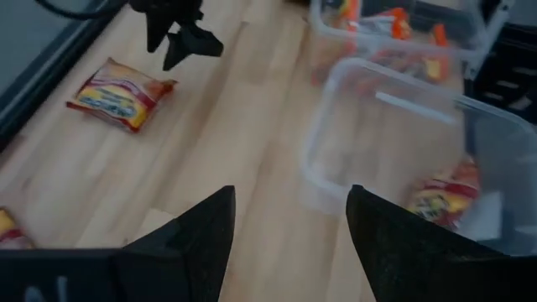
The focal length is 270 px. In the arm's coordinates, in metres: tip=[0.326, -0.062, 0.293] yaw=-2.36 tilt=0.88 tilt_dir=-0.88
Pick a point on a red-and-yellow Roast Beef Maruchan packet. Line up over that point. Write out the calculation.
Red-and-yellow Roast Beef Maruchan packet: pixel (120, 95)
Where the gripper would land: (255, 277)
Error right in the image: about -0.227 m
Error up in the image: about 0.259 m
Image right, in the arm's axes = (cos(yaw), sin(yaw)) = (cos(-2.36), sin(-2.36)) = (-0.710, -0.704)
Image up, in the arm's axes = (-sin(yaw), cos(yaw)) = (0.704, -0.710)
Move = error right * image right + error up * image up = -0.227 * (-0.710, -0.704) + 0.259 * (0.704, -0.710) = (0.344, -0.024) m
Goal = tip + move = (0.326, -0.062) + (0.344, -0.024) = (0.670, -0.086) m
Length of the move = sqrt(0.344^2 + (-0.024)^2) = 0.345 m
Lined up already (within 0.02 m)? 0.345 >= 0.02, so no
